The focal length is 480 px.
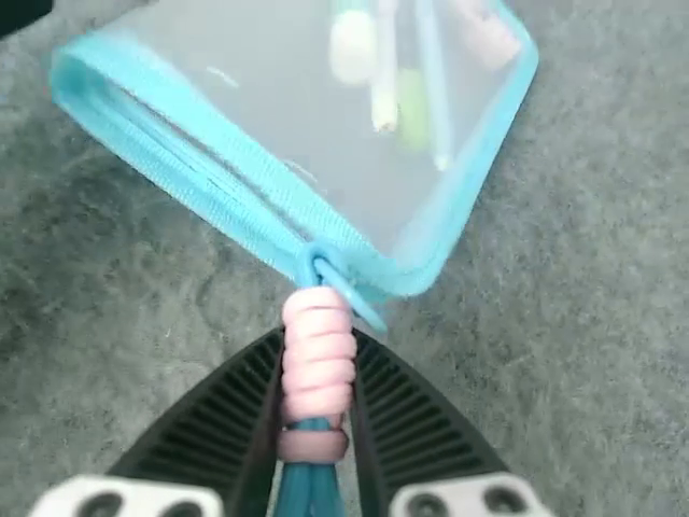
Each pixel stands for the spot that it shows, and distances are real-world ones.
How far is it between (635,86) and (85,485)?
0.35 metres

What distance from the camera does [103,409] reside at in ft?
0.69

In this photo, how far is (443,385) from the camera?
0.24 meters

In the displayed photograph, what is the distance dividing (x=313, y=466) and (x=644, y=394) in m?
0.24

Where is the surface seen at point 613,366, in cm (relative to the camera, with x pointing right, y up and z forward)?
(14.2, -5.9, 26.8)

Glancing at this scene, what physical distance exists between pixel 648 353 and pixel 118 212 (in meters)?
0.29

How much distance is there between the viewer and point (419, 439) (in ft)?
0.30

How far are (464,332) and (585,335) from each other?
0.233 ft

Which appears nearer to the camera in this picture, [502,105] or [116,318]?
[116,318]

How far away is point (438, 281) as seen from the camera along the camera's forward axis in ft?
0.83

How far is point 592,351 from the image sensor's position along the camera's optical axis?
0.27m

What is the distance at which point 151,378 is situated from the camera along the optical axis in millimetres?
215

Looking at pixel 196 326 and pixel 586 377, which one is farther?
pixel 586 377

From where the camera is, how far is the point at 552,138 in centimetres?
28.2

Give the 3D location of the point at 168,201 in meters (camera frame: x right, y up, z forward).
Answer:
(-0.087, 0.027, 0.227)

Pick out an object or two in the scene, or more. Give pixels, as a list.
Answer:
- pouch (323, 129)

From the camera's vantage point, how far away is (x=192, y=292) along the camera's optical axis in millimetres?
224

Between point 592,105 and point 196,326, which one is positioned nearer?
point 196,326
